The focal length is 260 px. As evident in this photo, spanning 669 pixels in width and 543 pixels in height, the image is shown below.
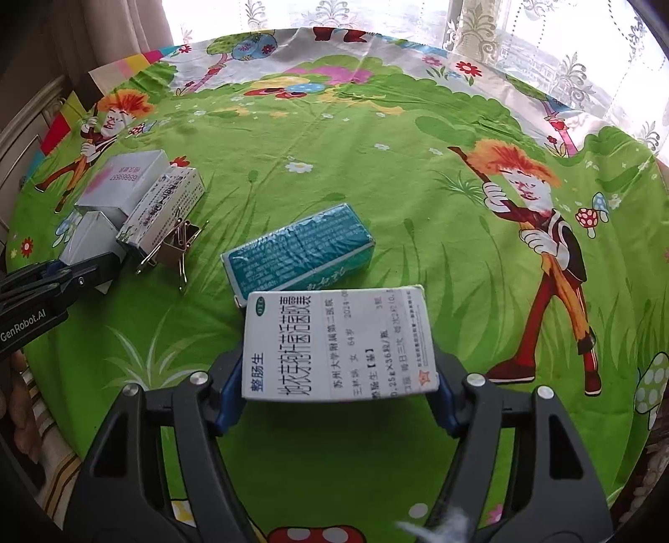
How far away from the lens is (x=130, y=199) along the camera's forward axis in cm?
13.7

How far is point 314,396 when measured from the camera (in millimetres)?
73

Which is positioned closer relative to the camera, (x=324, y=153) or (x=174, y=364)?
(x=174, y=364)

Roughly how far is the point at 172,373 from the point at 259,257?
0.274ft

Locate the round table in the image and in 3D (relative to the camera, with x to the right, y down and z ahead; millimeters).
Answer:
[376, 188], at (27, -51, 178)

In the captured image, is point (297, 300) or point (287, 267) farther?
point (287, 267)

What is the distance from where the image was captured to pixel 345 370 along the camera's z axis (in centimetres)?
7.8

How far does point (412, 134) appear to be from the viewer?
222mm

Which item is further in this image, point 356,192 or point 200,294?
point 356,192

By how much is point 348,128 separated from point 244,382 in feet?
0.739

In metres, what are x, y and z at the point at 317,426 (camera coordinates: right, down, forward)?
(-0.010, 0.077, 0.100)

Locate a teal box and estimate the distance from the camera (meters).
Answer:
(299, 250), 0.115 meters

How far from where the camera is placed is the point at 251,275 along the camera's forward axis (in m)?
0.108

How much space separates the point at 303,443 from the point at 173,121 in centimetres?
37.7

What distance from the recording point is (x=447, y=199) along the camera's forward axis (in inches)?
6.88

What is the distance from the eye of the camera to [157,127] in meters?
0.256

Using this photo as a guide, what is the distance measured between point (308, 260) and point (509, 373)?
4.88 inches

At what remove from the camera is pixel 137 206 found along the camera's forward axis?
140mm

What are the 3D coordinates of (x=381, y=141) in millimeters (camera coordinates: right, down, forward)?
(38, -106, 212)
